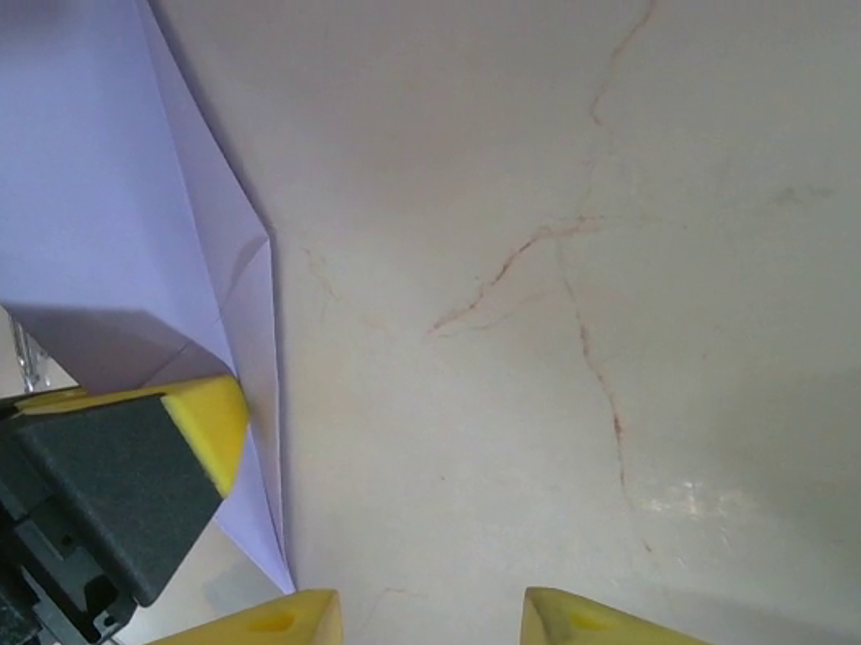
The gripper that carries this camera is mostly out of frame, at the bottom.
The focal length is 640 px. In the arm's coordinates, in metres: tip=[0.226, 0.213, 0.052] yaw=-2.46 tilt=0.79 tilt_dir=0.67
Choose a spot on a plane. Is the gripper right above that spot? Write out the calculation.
Plane: at (84, 196)
Where the gripper would land: (590, 502)
Gap right in the picture: about -0.163 m
Gap up in the picture: about 0.040 m
Picture right, in the arm's axes = (cos(yaw), sin(yaw)) = (cos(-2.46), sin(-2.46)) = (-0.777, -0.630)
Picture up, in the arm's axes = (-sin(yaw), cos(yaw)) = (0.630, -0.777)
Move = gap right * picture right + gap up * picture up = -0.163 * (-0.777, -0.630) + 0.040 * (0.630, -0.777) = (0.152, 0.072) m
Goal = tip + move = (0.226, 0.213) + (0.152, 0.072) = (0.378, 0.285) m
Distance to move = sqrt(0.152^2 + 0.072^2) = 0.168 m
Lined up (within 0.02 m)? 0.168 >= 0.02, so no
